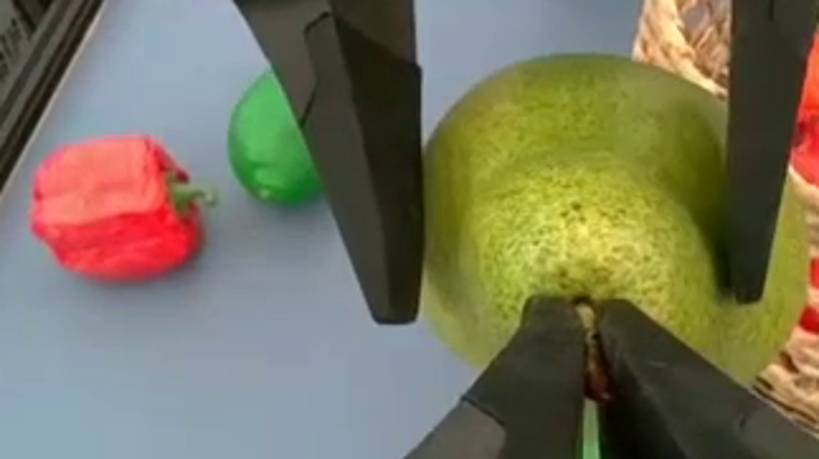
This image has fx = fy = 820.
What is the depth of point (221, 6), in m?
0.59
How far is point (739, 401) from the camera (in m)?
0.07
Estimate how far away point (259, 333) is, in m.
0.45
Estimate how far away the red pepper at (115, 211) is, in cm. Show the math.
True size: about 7.6 cm
Edges: (115, 135), (115, 277)
Size in the image = 277 - 135 = 142 px
Distance = focal length * true size / size in the image = 820 * 7.6 / 142 = 43.9 cm
